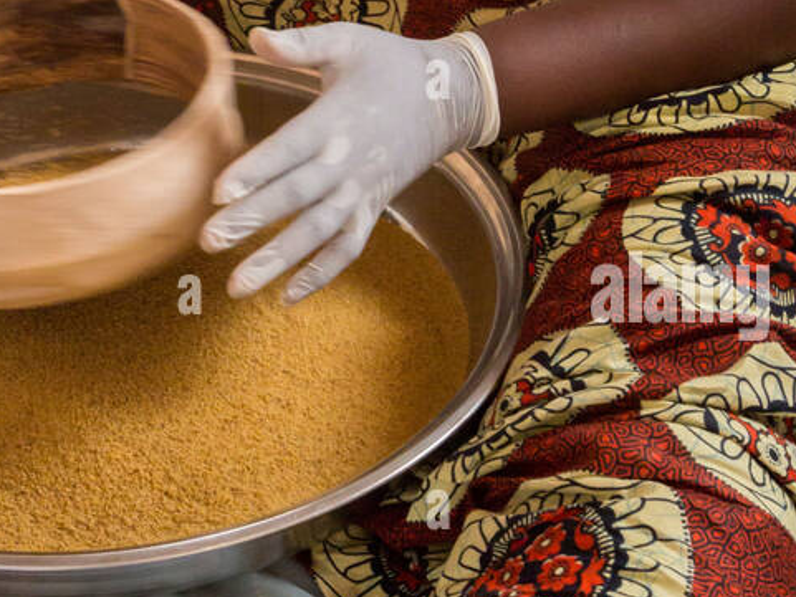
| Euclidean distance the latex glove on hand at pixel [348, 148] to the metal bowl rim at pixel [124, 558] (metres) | 0.25 |
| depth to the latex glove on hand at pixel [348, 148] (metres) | 1.50 |
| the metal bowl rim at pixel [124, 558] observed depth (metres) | 1.49 |
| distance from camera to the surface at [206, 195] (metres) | 1.51 |
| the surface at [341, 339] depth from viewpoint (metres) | 1.65 |
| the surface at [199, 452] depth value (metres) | 1.57 |
